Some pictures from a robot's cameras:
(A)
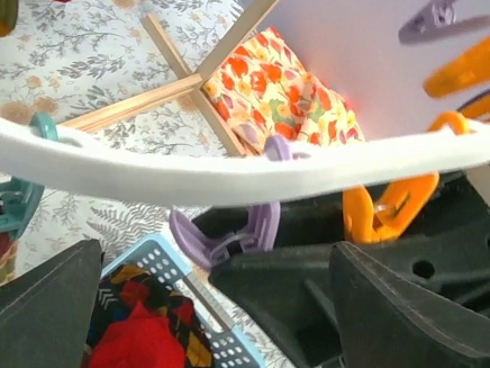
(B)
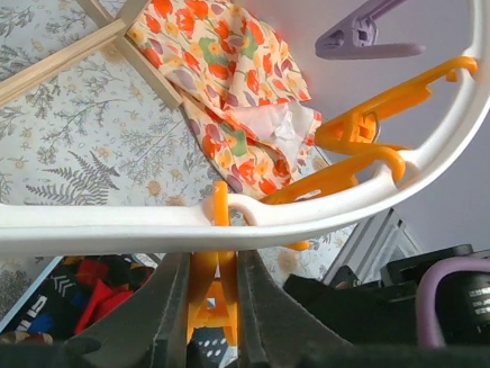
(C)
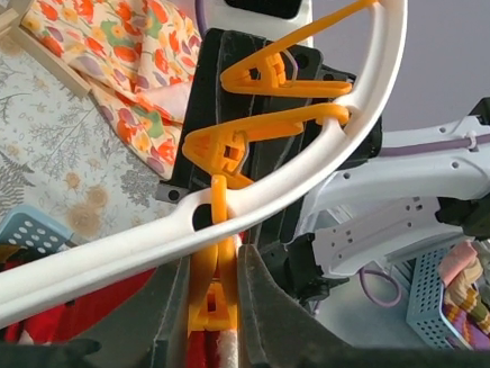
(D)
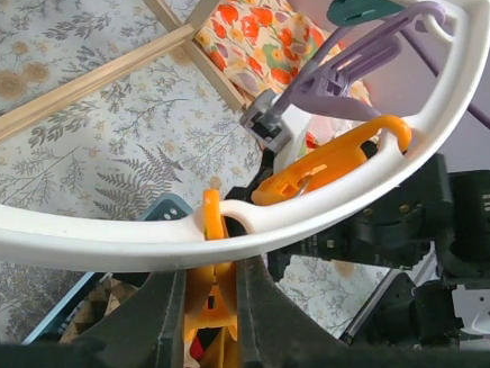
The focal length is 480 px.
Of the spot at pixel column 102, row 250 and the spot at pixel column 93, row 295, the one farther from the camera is the spot at pixel column 93, row 295.
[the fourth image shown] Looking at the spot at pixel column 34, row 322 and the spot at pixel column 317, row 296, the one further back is the spot at pixel column 317, row 296.
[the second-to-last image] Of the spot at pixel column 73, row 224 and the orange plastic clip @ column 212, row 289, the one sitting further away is the spot at pixel column 73, row 224.
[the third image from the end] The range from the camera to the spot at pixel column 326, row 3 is eighty-three centimetres.
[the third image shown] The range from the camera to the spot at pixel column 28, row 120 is sixty-one centimetres.
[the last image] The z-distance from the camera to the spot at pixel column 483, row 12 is sixteen centimetres.
